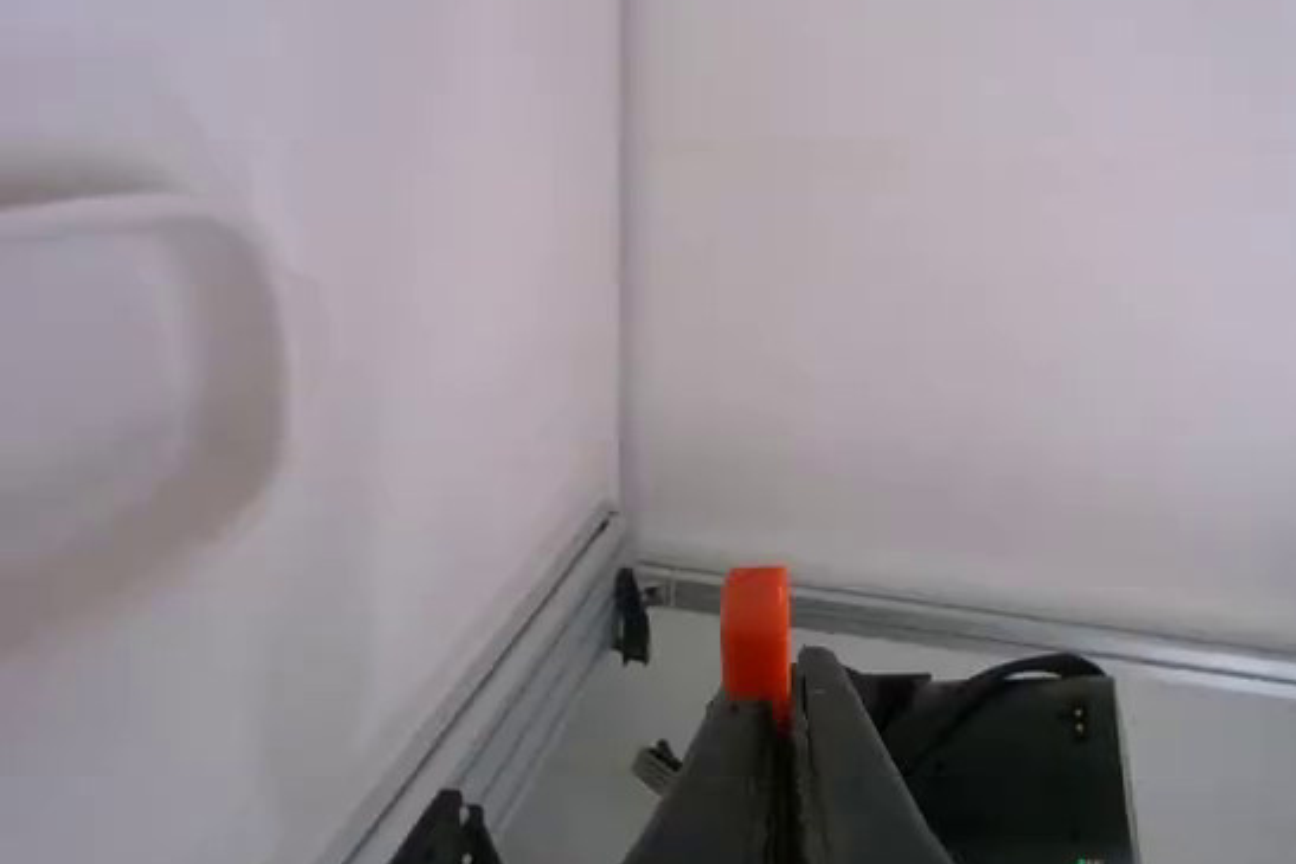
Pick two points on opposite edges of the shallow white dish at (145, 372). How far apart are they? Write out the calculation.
Real span ≈ 14.3 cm
Edge pixels: (144, 195), (144, 578)
Span in the image = 578 - 195 = 383 px
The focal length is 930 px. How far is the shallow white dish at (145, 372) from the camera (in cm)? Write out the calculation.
Depth = focal length × real span / span in the image = 930 × 14.3 / 383 = 34.7 cm
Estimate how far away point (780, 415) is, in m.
0.995
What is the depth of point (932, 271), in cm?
92.4
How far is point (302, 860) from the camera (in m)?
0.521
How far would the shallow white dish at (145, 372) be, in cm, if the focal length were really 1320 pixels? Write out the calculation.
Depth = focal length × real span / span in the image = 1320 × 14.3 / 383 = 49.3 cm
